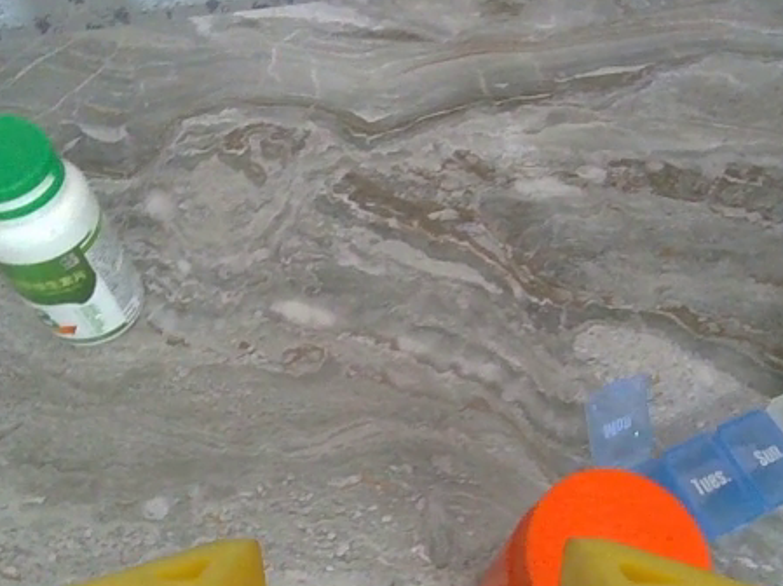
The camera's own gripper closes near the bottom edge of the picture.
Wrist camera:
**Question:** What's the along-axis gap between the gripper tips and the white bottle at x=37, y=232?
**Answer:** 18.3 centimetres

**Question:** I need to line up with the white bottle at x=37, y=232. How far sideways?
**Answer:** 14.5 centimetres left

